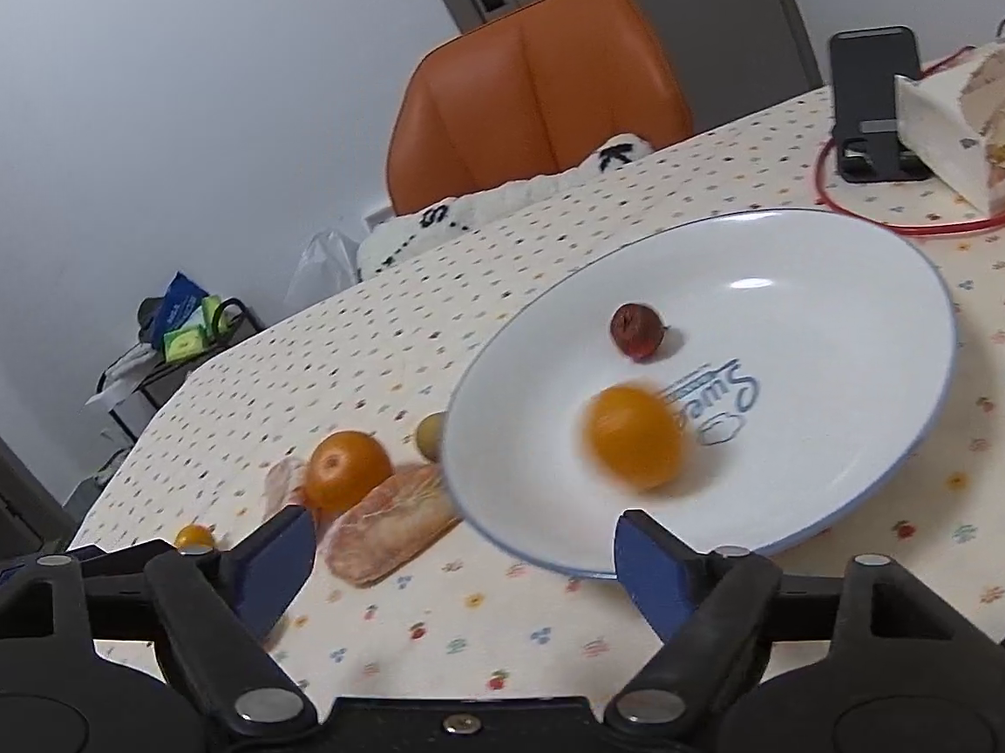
What's the actual width across the dark red fruit near (635, 332)? No need to be exact.
Answer:
Roughly 1 inch
Length of the straight line joining the dark red fruit near (635, 332) and the white plate near (871, 275)? No need to be exact.
Answer:
Roughly 4 inches
The dark red fruit near (635, 332) — depth? No need to be exact.
Answer:
Roughly 11 inches
What depth does the camera see the white plate near (871, 275) at? No need to be exact.
Answer:
Roughly 9 inches
